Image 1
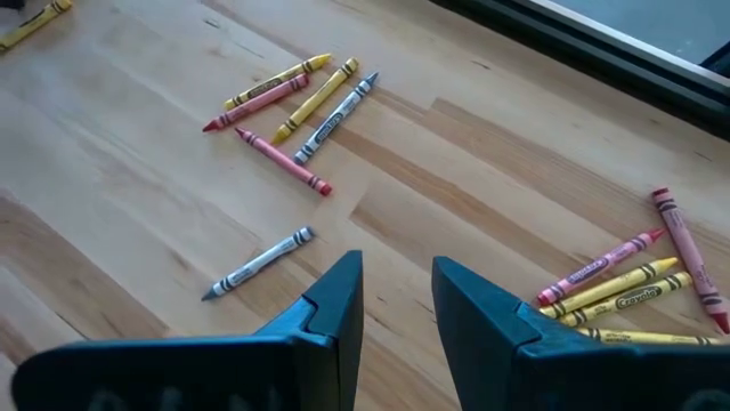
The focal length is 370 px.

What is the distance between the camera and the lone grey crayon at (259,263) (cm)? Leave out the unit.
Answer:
25.9
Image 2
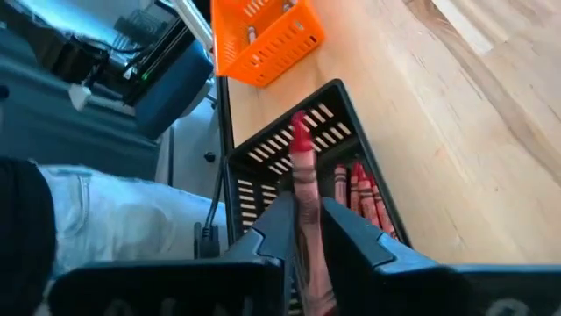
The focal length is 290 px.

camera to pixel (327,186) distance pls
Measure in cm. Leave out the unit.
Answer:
22.3
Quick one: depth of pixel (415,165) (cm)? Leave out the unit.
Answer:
18.7
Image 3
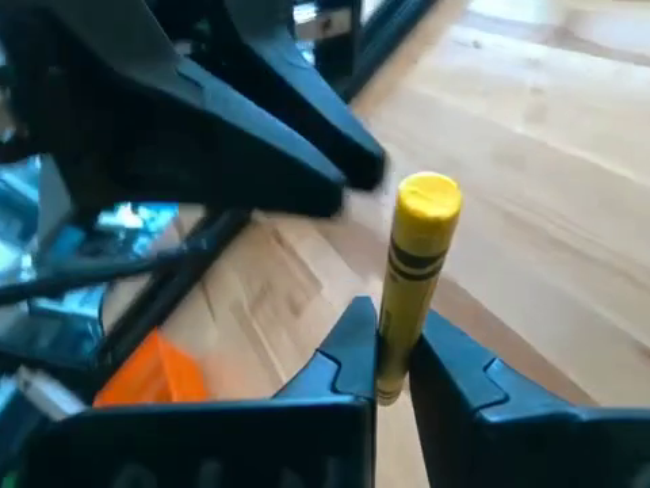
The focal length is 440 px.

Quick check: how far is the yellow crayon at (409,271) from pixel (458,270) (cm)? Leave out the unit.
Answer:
29.5
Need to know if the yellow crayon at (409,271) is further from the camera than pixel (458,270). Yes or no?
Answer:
No.
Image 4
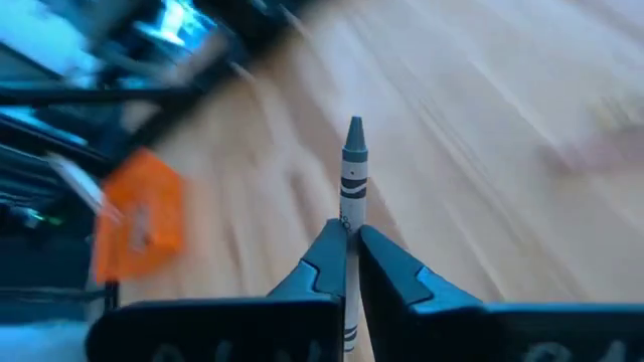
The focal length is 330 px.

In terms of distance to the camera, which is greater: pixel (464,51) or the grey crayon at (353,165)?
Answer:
pixel (464,51)
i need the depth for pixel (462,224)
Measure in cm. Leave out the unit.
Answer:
25.6
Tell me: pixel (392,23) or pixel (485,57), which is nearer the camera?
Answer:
pixel (485,57)
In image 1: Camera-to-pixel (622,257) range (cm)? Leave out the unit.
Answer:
23.5
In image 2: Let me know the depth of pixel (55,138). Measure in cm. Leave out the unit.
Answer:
175.0
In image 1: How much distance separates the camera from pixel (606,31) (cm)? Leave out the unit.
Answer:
26.4
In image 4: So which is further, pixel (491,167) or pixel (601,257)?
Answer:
pixel (491,167)
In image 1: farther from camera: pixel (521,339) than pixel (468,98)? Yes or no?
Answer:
No.
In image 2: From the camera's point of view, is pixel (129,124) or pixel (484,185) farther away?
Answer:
pixel (129,124)
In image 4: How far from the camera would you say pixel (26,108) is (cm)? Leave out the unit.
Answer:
45.2
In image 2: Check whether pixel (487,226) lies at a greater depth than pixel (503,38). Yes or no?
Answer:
No.
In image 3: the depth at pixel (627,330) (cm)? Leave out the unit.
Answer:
25.1
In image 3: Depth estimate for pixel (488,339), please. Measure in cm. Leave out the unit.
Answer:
30.6
